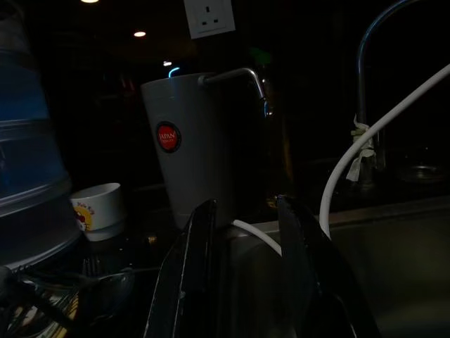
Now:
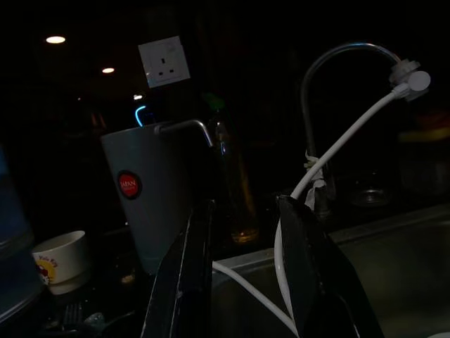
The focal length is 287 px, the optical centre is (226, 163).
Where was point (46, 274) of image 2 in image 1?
[83, 220]
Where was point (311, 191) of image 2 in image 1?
[356, 161]
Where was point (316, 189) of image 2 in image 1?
[362, 158]
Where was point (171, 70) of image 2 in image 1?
[216, 20]
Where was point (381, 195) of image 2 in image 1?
[434, 172]
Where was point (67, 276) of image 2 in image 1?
[103, 224]
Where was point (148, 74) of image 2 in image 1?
[190, 23]
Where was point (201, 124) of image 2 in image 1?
[252, 72]
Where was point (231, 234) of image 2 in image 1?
[266, 199]
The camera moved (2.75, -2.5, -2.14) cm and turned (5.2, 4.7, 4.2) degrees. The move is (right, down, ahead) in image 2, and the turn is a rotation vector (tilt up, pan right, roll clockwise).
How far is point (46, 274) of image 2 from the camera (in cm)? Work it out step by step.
In image 1: (83, 220)
Lens distortion: small
Corrected for the turn = (83, 220) rotated by (-5.2, -4.7, -4.2) degrees = (54, 263)
Parallax in y = 263 - 274 = -11 px
Pixels from centre = 263 - 163 = 100 px
Depth = (focal length * move down - pixels from centre * move ahead) / parallax = (287 * (-2.5) - 100 * (-2.14)) / (-11) = (-717.5 - (-214)) / (-11) = -503.5 / (-11) = 45.8 cm
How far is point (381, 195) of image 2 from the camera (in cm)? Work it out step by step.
In image 1: (434, 172)
Lens distortion: small
Corrected for the turn = (434, 172) rotated by (-5.2, -4.7, -4.2) degrees = (402, 183)
Parallax in x = 402 - 381 = 21 px
Pixels from centre = 402 - 226 = 176 px
Depth = (focal length * move right - pixels from centre * move ahead) / parallax = (287 * 2.75 - 176 * (-2.14)) / 21 = (789.25 - (-376.64)) / 21 = 1165.89 / 21 = 55.5 cm
